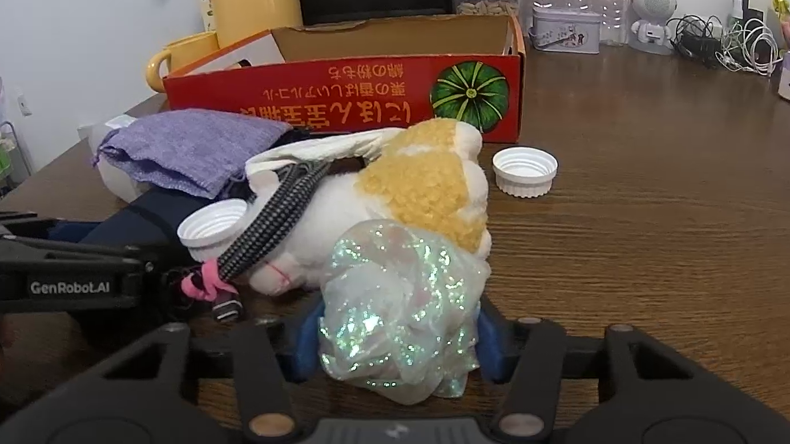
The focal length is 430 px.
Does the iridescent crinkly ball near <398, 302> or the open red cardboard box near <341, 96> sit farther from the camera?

The open red cardboard box.

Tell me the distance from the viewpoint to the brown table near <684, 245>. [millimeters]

Around 204 millimeters.

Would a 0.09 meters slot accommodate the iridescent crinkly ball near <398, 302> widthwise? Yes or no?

Yes.

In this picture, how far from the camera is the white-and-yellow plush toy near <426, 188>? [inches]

Around 6.7 inches.

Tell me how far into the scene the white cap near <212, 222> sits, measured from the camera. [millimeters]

Around 203 millimeters.

